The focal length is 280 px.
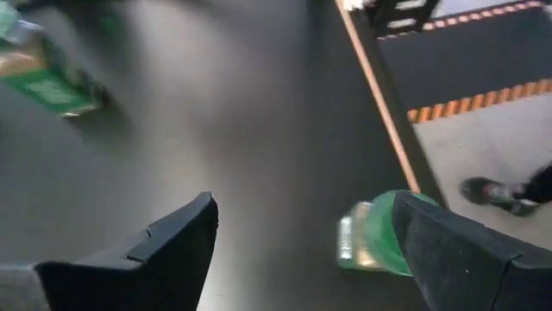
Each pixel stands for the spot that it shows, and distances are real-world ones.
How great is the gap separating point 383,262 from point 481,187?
1.185 m

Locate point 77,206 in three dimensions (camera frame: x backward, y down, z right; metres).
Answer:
(-0.246, 0.041, -0.179)

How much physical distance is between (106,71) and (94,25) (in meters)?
0.068

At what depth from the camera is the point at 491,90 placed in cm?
118.3

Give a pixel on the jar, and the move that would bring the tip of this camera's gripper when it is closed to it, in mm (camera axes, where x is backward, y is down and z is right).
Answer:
[371,238], offset (-24, 19, 35)

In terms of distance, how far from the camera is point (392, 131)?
0.856 ft

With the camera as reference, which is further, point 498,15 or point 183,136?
point 498,15

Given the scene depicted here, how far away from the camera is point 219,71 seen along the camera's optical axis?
28.8cm

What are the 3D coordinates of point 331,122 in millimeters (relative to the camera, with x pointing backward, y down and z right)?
(-266, -36, 51)

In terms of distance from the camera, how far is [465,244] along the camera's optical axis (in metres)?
0.069

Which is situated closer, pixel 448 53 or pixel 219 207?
pixel 219 207

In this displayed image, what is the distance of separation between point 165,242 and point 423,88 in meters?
1.340

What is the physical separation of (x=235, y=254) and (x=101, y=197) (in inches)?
5.20

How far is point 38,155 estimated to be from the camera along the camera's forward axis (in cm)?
26.3

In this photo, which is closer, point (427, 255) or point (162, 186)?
point (427, 255)

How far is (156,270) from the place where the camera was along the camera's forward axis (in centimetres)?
6.2

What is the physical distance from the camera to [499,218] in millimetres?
1029

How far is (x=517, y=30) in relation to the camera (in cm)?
128.0
